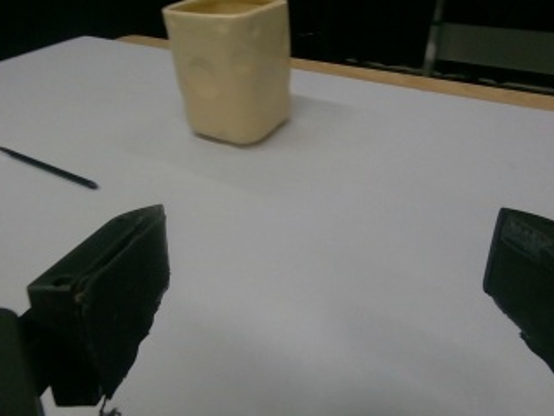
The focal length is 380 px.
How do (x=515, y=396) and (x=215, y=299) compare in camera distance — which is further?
(x=215, y=299)

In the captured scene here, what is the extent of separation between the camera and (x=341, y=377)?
17.5 centimetres

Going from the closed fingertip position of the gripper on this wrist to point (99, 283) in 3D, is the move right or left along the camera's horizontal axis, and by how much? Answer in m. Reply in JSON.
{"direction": "left", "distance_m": 0.043}

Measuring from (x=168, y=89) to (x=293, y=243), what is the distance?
0.311 metres

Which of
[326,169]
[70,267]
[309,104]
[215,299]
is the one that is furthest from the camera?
[309,104]

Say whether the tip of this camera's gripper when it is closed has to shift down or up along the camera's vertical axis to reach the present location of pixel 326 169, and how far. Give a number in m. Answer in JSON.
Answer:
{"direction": "up", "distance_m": 0.038}

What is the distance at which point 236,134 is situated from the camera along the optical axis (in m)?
0.331

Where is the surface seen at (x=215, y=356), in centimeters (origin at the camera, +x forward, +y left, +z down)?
(18.7, 3.0, 7.3)

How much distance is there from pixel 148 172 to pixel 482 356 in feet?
0.891

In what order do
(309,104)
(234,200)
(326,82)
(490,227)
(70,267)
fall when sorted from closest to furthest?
(70,267), (490,227), (234,200), (309,104), (326,82)

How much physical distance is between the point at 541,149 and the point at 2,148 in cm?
48.9

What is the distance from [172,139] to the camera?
36.4 cm

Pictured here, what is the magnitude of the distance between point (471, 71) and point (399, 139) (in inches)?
60.82

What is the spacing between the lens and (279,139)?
353mm

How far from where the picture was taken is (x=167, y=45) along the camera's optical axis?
67.5cm

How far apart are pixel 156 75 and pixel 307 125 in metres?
0.252

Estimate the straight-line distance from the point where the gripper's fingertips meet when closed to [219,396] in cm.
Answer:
10.7

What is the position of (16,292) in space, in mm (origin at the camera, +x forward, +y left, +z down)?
(226, 154, 50)

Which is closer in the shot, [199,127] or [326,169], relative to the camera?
[326,169]

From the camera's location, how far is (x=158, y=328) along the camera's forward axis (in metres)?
0.201

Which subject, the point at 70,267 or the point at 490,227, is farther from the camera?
the point at 490,227

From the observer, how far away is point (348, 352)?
0.605 feet

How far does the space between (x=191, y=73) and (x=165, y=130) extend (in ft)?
0.277

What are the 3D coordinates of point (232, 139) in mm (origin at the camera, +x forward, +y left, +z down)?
(337, 39, -61)

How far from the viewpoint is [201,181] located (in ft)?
1.003

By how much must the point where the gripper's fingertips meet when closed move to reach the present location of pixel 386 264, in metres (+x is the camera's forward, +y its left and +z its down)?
(0.115, -0.055, 0.028)

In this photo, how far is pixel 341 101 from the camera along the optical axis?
41.3cm
